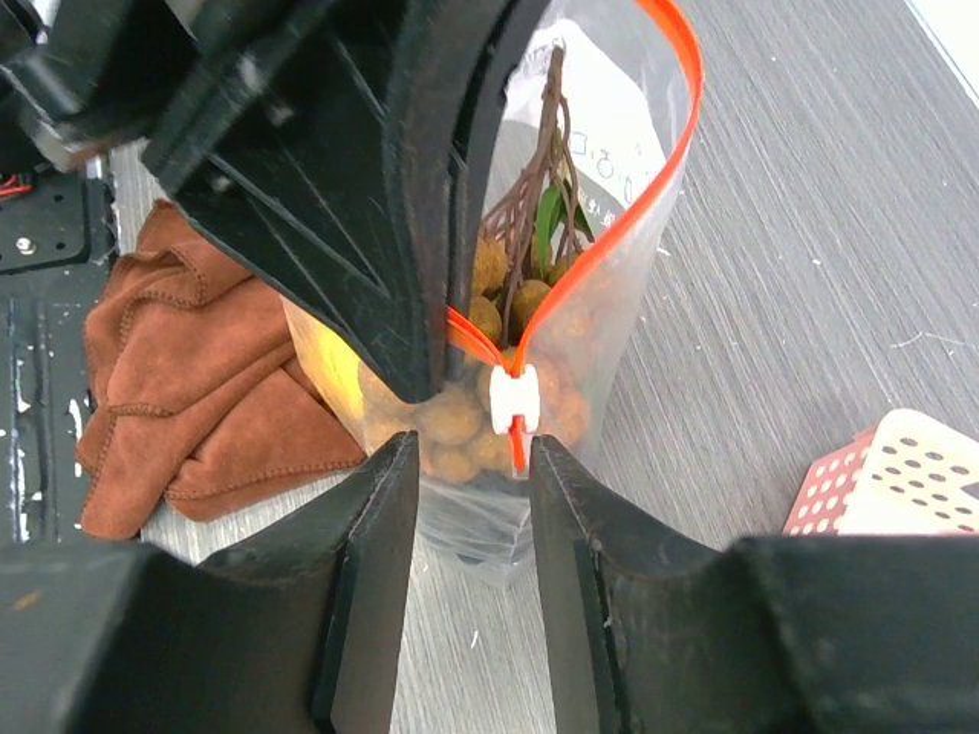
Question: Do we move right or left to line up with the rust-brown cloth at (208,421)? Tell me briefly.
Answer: From what I can see, left.

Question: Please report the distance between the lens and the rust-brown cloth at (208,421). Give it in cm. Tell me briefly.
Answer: The rust-brown cloth at (208,421) sits about 34.0 cm away.

